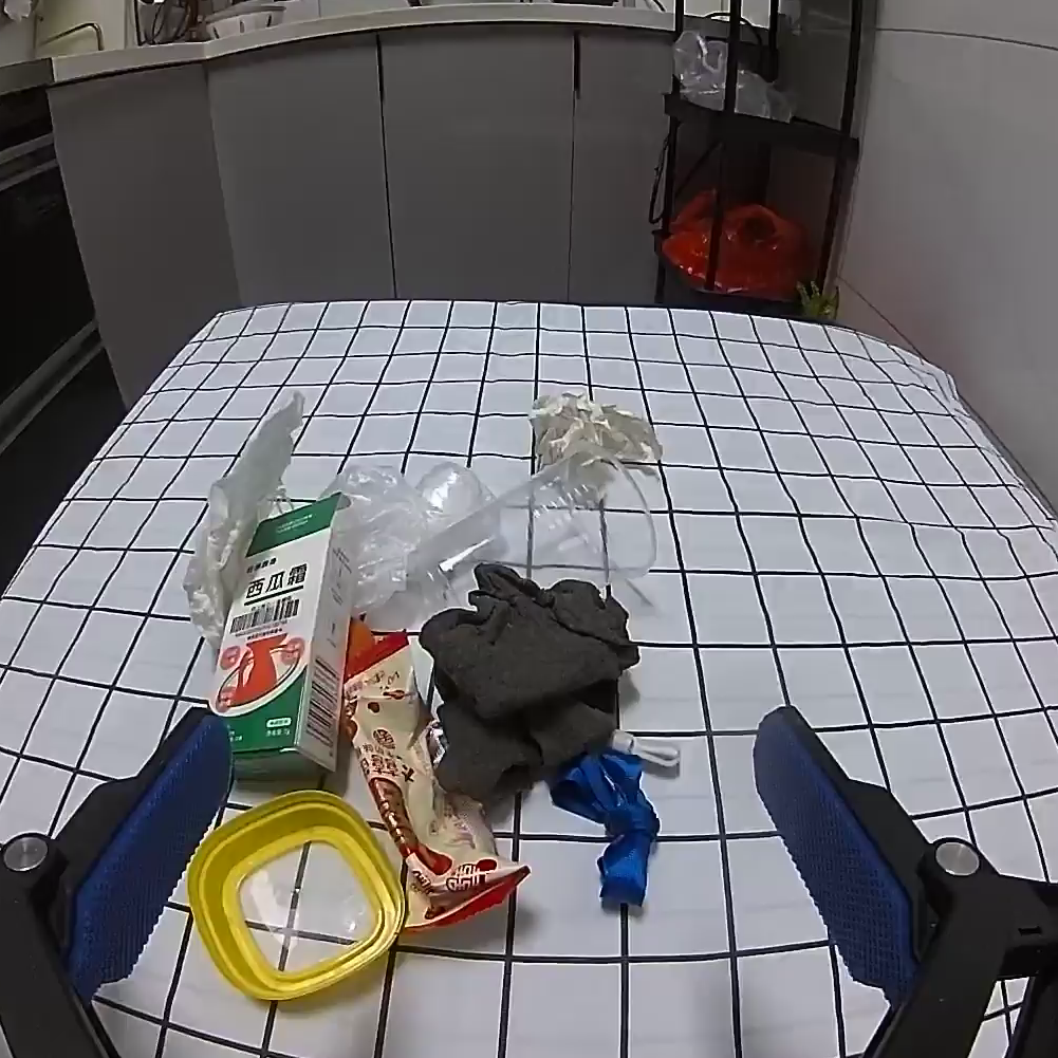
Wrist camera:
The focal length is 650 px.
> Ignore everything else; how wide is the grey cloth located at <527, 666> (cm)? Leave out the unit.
7.7
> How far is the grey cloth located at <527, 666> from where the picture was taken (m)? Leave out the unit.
0.223
